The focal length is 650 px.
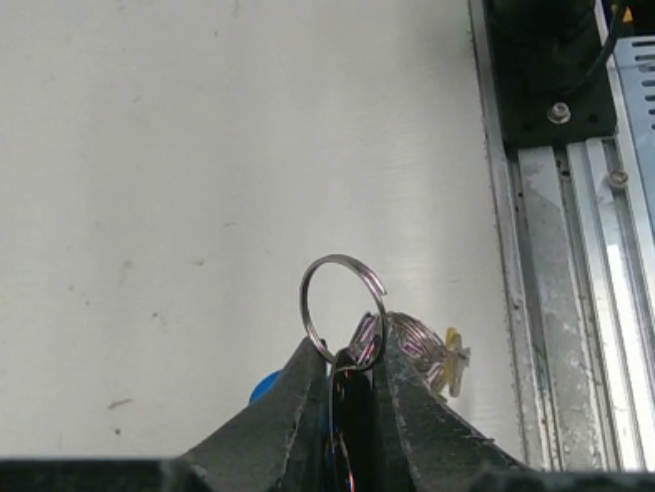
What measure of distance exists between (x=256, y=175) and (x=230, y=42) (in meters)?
0.113

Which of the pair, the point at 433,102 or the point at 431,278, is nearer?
the point at 431,278

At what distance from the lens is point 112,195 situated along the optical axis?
0.449 m

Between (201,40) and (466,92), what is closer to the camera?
(466,92)

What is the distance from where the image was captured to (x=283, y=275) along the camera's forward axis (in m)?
0.403

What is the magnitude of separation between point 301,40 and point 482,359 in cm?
25.8

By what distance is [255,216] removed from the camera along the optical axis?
422 millimetres

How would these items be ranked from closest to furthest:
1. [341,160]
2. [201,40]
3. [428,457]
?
[428,457] < [341,160] < [201,40]

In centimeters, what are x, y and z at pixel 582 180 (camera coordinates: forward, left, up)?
(39.3, -15.6, 4.0)

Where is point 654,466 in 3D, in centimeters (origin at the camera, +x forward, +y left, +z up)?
(32.5, -17.0, -11.4)

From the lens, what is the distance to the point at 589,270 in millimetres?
371

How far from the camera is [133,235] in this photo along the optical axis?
1.423 ft

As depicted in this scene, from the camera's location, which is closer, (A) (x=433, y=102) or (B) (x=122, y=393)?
(B) (x=122, y=393)

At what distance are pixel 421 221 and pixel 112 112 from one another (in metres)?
0.238

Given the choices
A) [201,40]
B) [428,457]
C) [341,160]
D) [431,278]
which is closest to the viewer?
[428,457]

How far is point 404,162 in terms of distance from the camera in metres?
0.418

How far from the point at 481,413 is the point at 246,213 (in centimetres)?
19.1

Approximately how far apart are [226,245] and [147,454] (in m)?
0.135

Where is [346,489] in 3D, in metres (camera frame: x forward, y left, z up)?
(0.128, -0.004, -0.048)

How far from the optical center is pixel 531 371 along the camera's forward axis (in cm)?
35.6

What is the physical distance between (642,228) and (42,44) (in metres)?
0.450

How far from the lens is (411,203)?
1.331 feet

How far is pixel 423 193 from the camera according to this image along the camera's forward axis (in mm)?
407
